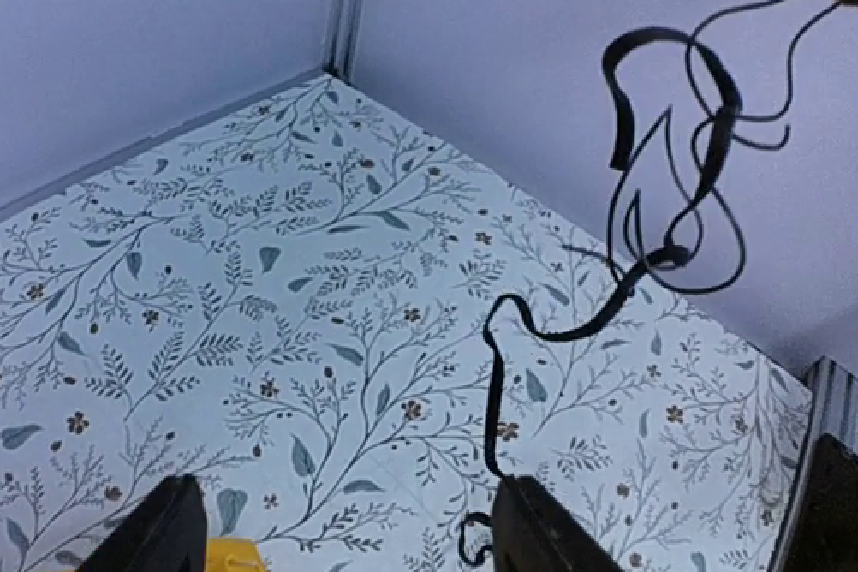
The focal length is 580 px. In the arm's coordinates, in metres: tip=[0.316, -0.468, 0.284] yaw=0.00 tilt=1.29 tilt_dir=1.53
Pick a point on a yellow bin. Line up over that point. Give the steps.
Yellow bin: at (233, 560)
Spot straight below the gripper: below the picture
Error right in the picture ≈ -0.027 m
Error up in the picture ≈ 0.043 m
Picture right, in the arm's axes = (cos(yaw), sin(yaw)) = (cos(0.00), sin(0.00)) = (1.000, 0.000)
Picture up, in the arm's axes = (-sin(yaw), cos(yaw)) = (0.000, 1.000)
Move = error right * picture right + error up * picture up = -0.027 * (1.000, 0.000) + 0.043 * (0.000, 1.000) = (-0.027, 0.043) m
Target = tip + move = (0.316, -0.468) + (-0.027, 0.043) = (0.289, -0.425) m
Length of the move = sqrt((-0.027)^2 + 0.043^2) = 0.051 m
Lined up already (within 0.02 m)? 0.051 >= 0.02, so no
